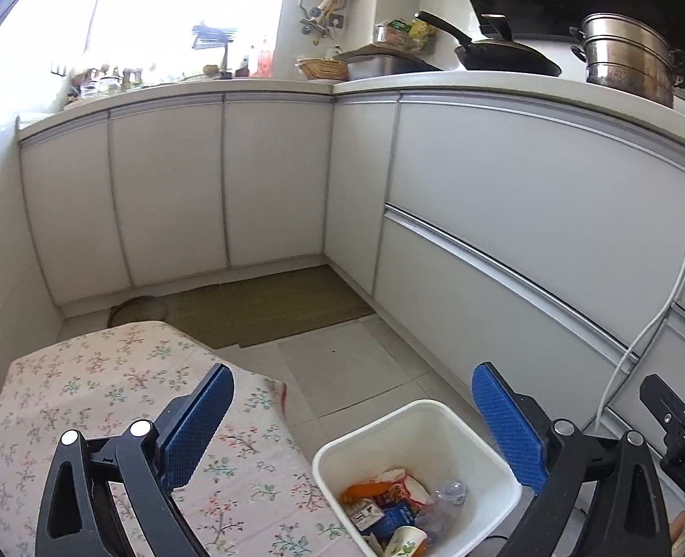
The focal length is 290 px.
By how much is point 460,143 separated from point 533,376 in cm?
50.4

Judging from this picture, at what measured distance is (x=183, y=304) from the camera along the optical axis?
995 mm

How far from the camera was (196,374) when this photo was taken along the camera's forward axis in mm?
421

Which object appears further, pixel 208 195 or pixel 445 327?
pixel 208 195

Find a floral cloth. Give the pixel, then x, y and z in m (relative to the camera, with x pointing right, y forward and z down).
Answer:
(116,394), at (-0.364, 0.341, 0.181)

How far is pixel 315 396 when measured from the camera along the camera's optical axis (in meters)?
0.719

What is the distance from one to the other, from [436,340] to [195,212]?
875 millimetres

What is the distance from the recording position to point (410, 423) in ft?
1.330

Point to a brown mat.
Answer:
(269, 303)

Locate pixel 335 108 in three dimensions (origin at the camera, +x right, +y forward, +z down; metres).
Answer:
(-0.030, 0.962, -0.627)

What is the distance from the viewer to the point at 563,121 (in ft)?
1.083

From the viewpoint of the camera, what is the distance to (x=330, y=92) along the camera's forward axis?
915 mm

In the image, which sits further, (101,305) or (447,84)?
(101,305)

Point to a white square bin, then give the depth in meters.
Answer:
(336,456), 0.345 meters

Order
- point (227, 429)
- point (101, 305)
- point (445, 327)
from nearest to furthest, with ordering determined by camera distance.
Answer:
point (227, 429)
point (445, 327)
point (101, 305)

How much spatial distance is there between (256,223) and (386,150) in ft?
1.814

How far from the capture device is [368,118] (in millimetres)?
806

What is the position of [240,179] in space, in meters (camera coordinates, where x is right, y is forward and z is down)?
(-0.357, 0.949, -0.346)

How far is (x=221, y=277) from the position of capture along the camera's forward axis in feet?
3.638

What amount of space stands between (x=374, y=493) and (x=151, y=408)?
15.79 inches
